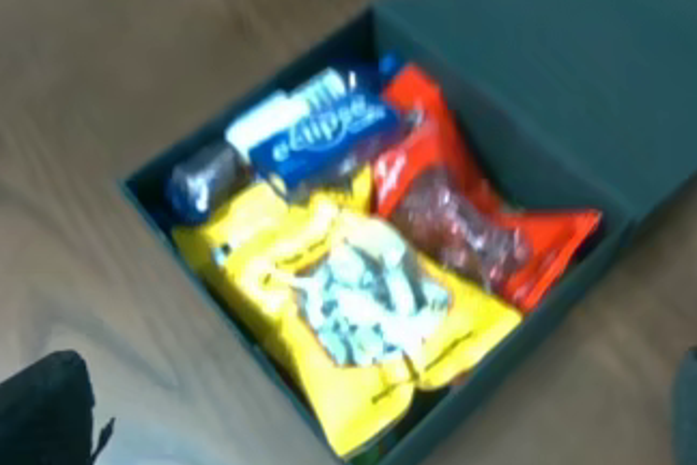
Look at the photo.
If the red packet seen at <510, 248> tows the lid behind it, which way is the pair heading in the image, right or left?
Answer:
Left.
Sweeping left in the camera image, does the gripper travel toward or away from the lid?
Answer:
Away from.
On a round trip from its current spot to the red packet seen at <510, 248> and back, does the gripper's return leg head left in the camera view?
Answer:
Yes.
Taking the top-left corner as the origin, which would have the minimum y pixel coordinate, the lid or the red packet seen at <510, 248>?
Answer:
The lid.
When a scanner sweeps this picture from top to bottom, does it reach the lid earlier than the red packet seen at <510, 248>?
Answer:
Yes.
